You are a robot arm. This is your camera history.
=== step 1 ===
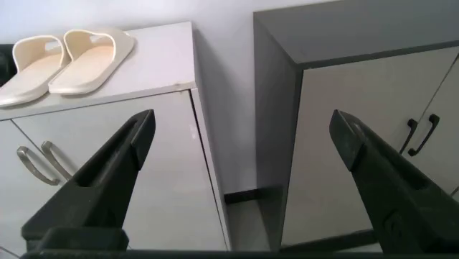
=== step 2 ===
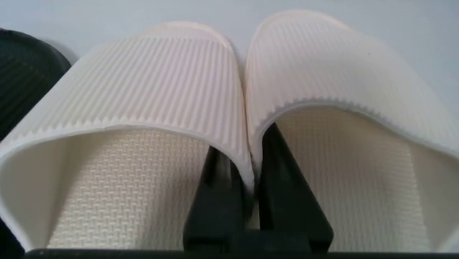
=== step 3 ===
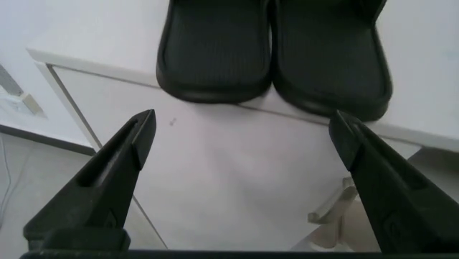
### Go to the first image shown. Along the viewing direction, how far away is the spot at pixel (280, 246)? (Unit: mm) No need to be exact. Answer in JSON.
{"estimate_mm": 736}

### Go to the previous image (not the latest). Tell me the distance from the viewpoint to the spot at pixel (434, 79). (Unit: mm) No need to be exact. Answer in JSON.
{"estimate_mm": 205}

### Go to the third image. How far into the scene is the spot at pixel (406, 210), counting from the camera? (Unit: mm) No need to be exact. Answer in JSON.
{"estimate_mm": 72}

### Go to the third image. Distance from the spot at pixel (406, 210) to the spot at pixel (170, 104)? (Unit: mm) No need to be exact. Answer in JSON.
{"estimate_mm": 174}

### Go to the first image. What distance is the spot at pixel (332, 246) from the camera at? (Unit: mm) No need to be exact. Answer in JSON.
{"estimate_mm": 766}

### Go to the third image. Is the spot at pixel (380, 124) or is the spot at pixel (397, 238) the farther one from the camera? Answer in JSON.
{"estimate": "spot at pixel (380, 124)"}

